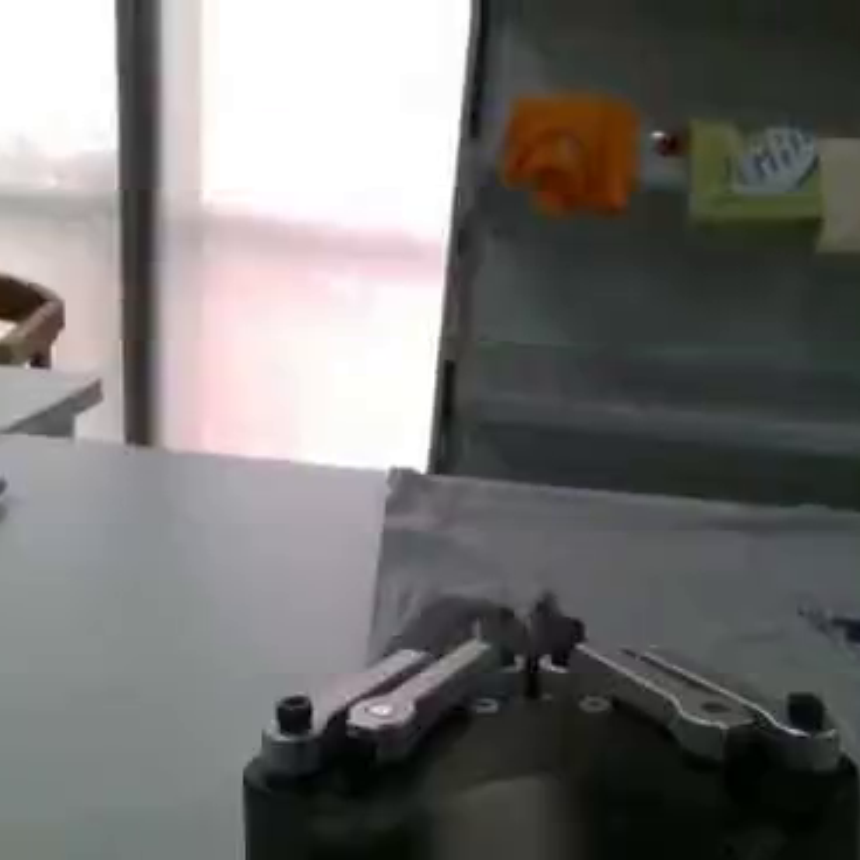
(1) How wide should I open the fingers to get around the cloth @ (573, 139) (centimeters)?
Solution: 18.8 cm
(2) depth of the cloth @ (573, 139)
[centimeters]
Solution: 105.0 cm
